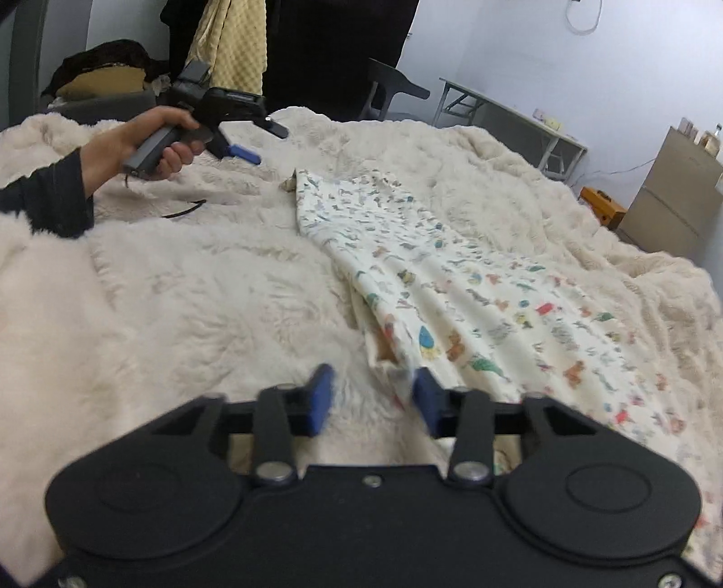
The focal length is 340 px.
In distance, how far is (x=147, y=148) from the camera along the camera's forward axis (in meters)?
0.314

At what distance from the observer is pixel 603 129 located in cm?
155.0

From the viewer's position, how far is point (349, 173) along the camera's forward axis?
2.203 ft

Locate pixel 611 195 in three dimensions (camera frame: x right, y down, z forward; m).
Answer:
(1.445, -0.612, 1.612)

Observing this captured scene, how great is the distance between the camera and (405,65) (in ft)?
6.790

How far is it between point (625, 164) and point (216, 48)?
2226 mm

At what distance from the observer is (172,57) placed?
1.229 m

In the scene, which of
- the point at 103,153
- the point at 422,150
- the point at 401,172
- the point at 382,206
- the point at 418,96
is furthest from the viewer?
the point at 418,96

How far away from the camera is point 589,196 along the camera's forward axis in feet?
4.781

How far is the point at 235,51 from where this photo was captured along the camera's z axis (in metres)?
1.033

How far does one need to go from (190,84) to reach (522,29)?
2.627 meters

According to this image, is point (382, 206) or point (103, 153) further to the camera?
point (382, 206)

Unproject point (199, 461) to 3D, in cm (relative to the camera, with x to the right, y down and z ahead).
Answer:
(-3.5, 3.3, 5.5)

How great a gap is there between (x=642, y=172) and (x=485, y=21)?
1775mm

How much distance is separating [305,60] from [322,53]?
12.2 centimetres

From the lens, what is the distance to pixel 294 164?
67.1cm

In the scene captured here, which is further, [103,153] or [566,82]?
[566,82]

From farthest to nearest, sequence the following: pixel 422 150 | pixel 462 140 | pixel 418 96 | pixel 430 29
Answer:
pixel 430 29 > pixel 418 96 > pixel 462 140 > pixel 422 150

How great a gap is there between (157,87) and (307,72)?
2.996 ft

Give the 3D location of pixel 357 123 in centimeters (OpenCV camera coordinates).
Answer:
(-5.7, -55.6, 98.6)

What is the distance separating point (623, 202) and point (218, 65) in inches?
87.90

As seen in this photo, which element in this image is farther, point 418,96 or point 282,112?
point 418,96

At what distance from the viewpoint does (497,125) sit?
6.753ft
